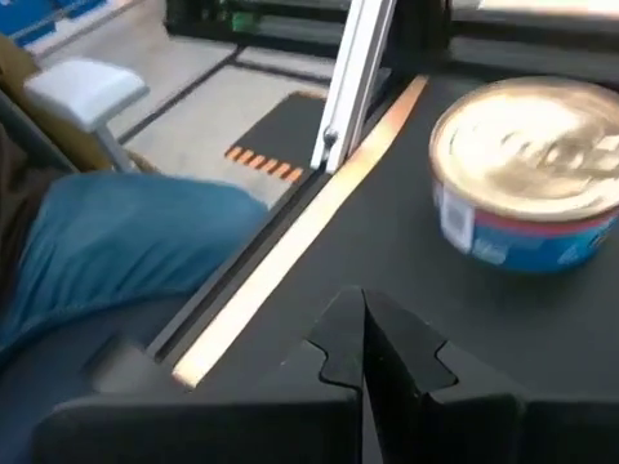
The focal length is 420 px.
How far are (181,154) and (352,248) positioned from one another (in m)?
1.591

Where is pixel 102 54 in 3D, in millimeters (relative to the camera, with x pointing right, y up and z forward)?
(-1230, 1056, 2508)

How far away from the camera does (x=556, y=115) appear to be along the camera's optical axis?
180 mm

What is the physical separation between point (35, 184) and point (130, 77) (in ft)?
0.698

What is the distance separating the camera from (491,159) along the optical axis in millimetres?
175

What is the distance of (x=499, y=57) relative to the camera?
0.876 feet

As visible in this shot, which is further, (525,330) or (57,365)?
(57,365)

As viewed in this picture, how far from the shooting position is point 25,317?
54.3cm

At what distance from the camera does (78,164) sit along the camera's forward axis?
2.493ft

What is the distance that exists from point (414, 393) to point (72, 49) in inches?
120.16

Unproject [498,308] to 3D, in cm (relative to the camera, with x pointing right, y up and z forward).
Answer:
(8.2, -3.3, 17.8)

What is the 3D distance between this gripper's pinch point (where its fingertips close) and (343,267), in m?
0.101

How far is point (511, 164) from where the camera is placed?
17.1cm

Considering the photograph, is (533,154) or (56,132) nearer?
(533,154)

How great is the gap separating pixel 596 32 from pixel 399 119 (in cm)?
13.4

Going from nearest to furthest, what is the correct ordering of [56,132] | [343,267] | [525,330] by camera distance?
[525,330] < [343,267] < [56,132]

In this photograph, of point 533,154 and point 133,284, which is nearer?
point 533,154

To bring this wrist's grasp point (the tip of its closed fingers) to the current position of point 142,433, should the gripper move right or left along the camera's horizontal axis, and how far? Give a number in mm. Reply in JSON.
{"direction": "left", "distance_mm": 27}

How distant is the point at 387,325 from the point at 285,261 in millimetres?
141

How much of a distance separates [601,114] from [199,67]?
2272 mm

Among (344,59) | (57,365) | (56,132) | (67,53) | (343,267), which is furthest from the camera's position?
(67,53)

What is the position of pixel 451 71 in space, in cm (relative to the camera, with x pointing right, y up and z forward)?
(9.5, 10.7, 27.6)

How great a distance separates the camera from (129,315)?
0.544m

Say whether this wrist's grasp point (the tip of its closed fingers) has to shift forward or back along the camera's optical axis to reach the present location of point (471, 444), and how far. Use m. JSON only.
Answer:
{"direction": "back", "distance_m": 0.063}

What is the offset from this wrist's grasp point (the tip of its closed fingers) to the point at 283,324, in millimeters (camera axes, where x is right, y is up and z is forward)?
(-25, -24, 87)

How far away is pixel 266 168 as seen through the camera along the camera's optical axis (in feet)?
4.974

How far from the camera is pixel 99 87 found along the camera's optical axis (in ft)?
1.652
